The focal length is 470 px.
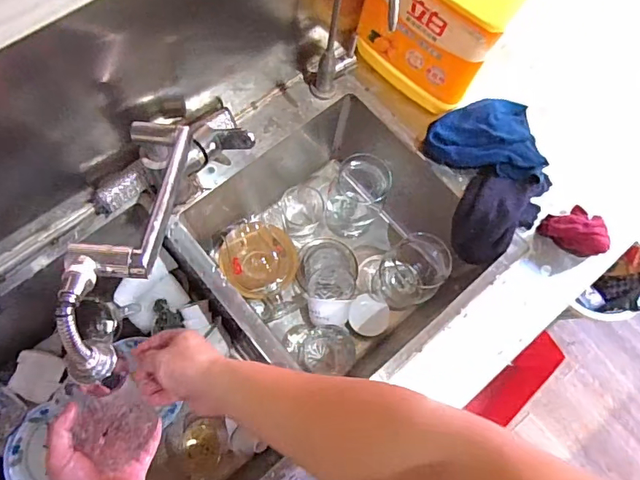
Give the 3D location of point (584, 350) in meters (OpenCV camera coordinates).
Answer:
(0.846, 0.355, 1.564)

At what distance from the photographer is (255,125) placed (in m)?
0.69

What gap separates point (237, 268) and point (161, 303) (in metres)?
0.13

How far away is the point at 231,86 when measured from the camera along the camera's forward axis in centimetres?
64.1

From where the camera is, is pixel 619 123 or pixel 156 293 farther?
pixel 619 123

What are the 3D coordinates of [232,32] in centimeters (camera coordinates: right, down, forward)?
(-15.4, -36.4, 81.1)

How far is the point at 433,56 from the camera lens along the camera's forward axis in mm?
637

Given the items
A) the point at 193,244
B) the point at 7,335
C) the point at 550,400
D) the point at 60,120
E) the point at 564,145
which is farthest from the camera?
the point at 564,145

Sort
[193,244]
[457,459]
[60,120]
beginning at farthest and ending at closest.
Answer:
[60,120], [193,244], [457,459]

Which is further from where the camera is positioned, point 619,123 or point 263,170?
point 619,123

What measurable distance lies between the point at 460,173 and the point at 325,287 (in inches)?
11.30

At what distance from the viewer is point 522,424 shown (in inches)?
57.91

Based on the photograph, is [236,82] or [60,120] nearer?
[236,82]

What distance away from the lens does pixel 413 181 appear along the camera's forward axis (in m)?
0.85

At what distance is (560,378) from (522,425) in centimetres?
19.9

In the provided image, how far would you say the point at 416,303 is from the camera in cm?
79.4

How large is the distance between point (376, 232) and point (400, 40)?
34.3 centimetres

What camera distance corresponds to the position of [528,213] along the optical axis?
2.253 ft

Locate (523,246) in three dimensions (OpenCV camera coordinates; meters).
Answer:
(0.284, 0.010, 0.678)

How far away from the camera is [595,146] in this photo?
1.66 m

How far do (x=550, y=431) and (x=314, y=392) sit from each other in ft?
4.38

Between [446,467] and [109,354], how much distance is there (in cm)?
30.5

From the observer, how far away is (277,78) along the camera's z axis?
0.70 metres
